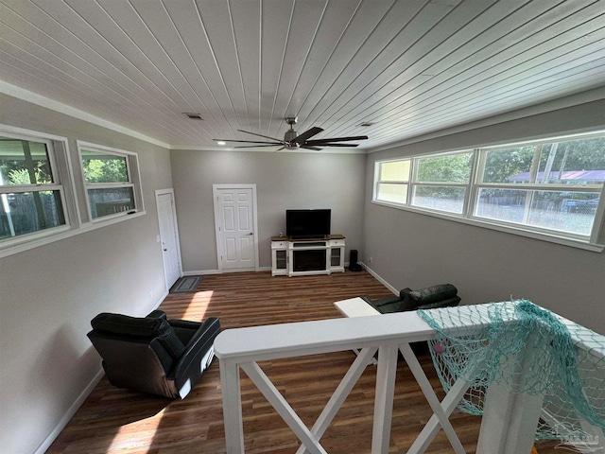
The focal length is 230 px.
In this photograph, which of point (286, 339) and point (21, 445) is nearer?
point (286, 339)

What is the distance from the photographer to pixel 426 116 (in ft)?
8.77

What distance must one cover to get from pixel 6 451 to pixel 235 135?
387cm

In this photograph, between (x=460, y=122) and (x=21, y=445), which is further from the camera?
(x=460, y=122)

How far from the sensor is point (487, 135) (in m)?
2.72

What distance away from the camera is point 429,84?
69.5 inches

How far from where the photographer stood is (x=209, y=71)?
5.12ft

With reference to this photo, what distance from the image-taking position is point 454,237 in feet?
10.4

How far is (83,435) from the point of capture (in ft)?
6.44

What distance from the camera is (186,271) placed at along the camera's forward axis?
5355mm

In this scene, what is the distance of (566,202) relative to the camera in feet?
6.79

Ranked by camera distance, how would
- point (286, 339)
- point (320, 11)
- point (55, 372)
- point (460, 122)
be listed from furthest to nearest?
point (460, 122) > point (55, 372) > point (320, 11) > point (286, 339)

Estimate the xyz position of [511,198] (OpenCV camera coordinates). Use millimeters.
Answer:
(2314, -319, 2541)

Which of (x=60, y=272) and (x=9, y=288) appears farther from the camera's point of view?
(x=60, y=272)

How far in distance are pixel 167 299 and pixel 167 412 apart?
8.23 ft

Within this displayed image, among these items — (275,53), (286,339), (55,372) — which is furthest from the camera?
(55,372)

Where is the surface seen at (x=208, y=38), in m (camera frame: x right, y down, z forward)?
(-0.50, -0.99, 1.21)

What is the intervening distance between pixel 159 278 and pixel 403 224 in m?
4.59

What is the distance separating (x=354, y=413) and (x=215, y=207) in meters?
4.49

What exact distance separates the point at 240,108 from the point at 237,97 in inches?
11.3

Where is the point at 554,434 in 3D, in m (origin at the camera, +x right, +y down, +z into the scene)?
(1.06, 0.87, 0.96)

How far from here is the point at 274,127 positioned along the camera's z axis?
313cm

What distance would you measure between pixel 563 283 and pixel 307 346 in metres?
2.62
